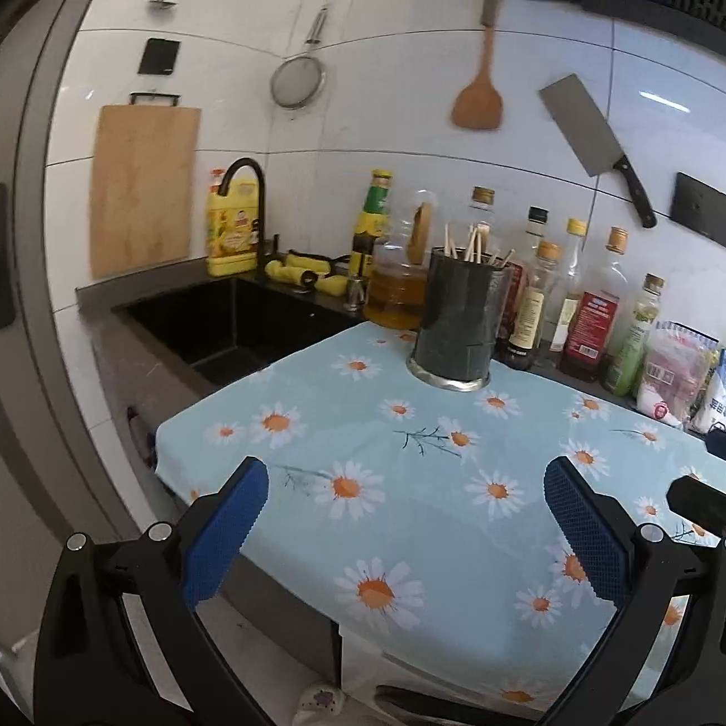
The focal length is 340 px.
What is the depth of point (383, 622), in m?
0.170
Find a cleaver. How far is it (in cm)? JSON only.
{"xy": [568, 101], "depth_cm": 40.5}
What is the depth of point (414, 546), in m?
0.227
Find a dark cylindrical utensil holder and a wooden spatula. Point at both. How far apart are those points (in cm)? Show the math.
Dark cylindrical utensil holder: at (466, 296), depth: about 38.9 cm
Wooden spatula: at (478, 104), depth: about 48.4 cm
Offset across the image: about 39.6 cm
Depth offset = 48.4 - 38.9 = 9.5 cm
Total distance = sqrt(offset across the image^2 + depth offset^2) = sqrt(39.6^2 + 9.5^2) = 40.7 cm
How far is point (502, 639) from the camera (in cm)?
16.2
